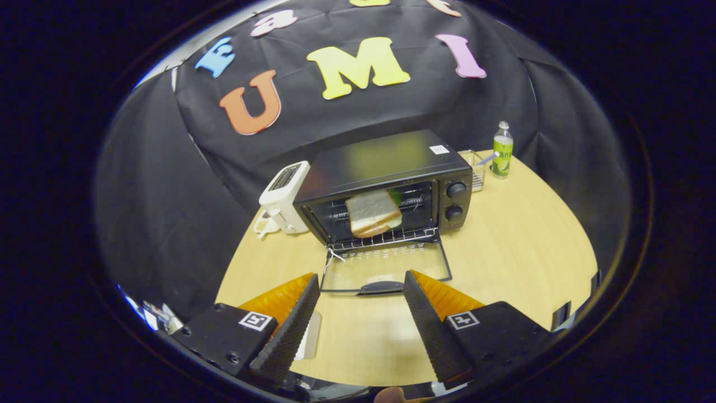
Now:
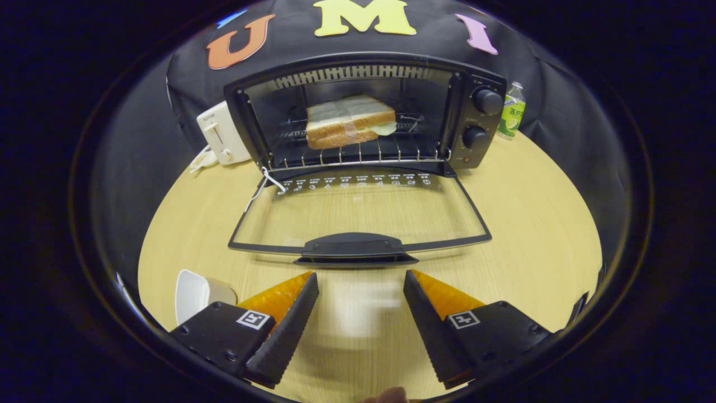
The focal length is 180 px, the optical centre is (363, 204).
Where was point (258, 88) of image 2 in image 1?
[315, 203]
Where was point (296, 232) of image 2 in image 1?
[353, 281]
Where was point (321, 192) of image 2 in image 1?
[364, 257]
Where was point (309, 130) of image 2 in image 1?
[353, 227]
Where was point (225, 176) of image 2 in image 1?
[290, 241]
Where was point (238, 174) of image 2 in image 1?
[302, 241]
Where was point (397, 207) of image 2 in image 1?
[408, 263]
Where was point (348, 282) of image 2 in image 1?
[383, 305]
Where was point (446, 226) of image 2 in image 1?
[436, 272]
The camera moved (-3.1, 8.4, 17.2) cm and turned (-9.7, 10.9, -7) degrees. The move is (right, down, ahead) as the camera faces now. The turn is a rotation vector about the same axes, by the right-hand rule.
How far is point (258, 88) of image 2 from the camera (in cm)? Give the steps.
Same point in image 1: (315, 203)
Lens distortion: too large to triangulate
Depth ≈ 14.2 cm
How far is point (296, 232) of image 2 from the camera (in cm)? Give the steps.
Same point in image 1: (353, 281)
Lens distortion: too large to triangulate
Depth ≈ 20.1 cm
